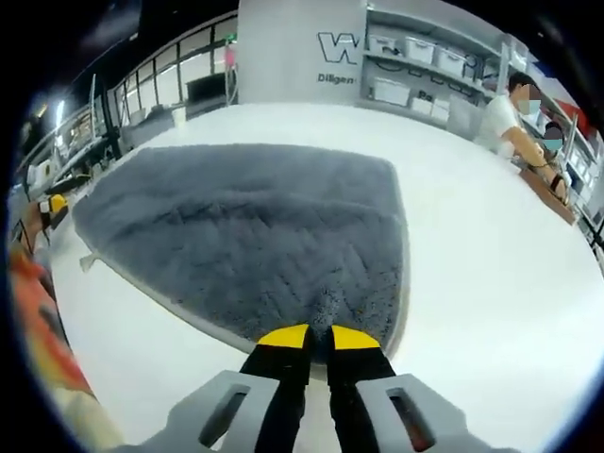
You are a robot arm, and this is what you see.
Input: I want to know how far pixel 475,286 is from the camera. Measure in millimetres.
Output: Approximately 141 mm.
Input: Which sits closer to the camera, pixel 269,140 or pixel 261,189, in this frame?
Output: Pixel 261,189 is nearer the lens.
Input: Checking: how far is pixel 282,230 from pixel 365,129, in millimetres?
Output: roughly 462 mm
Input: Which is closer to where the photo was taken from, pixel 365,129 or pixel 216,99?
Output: It's pixel 365,129.
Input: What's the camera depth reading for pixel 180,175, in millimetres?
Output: 264 mm or so.
